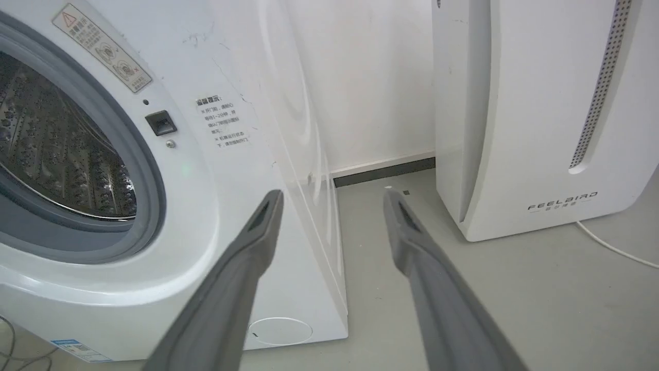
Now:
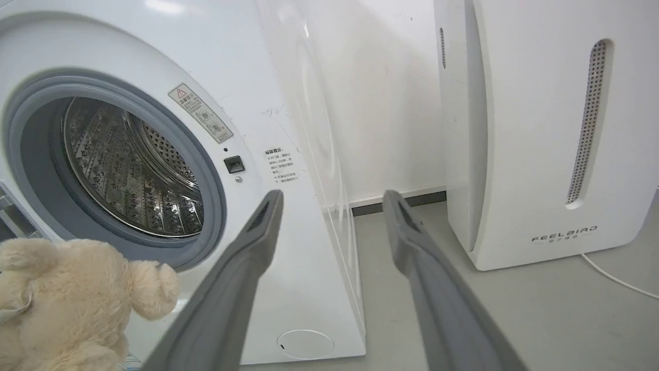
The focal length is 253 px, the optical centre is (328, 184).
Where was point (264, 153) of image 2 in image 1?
[196, 104]
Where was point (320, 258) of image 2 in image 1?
[288, 240]
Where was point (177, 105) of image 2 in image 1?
[67, 38]
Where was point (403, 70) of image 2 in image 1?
[390, 16]
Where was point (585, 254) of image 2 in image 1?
[580, 222]
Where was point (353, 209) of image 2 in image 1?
[335, 179]
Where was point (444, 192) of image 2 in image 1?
[432, 159]
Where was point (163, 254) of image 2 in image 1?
[104, 240]
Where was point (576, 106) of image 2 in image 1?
[595, 51]
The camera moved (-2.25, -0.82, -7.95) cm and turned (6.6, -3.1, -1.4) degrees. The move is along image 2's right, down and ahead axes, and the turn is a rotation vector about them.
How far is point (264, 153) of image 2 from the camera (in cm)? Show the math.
Same point in image 1: (196, 104)
Lens distortion: small
With the camera's turn undone = (196, 104) rotated by (-6.6, 3.1, 1.4) degrees = (218, 134)
Disparity in x = 218 - 264 = -46 px
Pixels from centre = 218 - 328 = -110 px
Depth = (focal length * move right - pixels from centre * move ahead) / disparity = (253 * (-2.25) - (-110) * (-7.95)) / (-46) = (-569.25 - 874.5) / (-46) = -1443.75 / (-46) = 31.4 cm
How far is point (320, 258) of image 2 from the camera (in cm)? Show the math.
Same point in image 1: (288, 240)
Lens distortion: small
With the camera's turn undone = (288, 240) rotated by (-6.6, 3.1, 1.4) degrees = (299, 270)
Disparity in x = 299 - 320 = -21 px
Pixels from centre = 299 - 328 = -29 px
Depth = (focal length * move right - pixels from centre * move ahead) / disparity = (253 * (-2.25) - (-29) * (-7.95)) / (-21) = (-569.25 - 230.55) / (-21) = -799.8 / (-21) = 38.1 cm
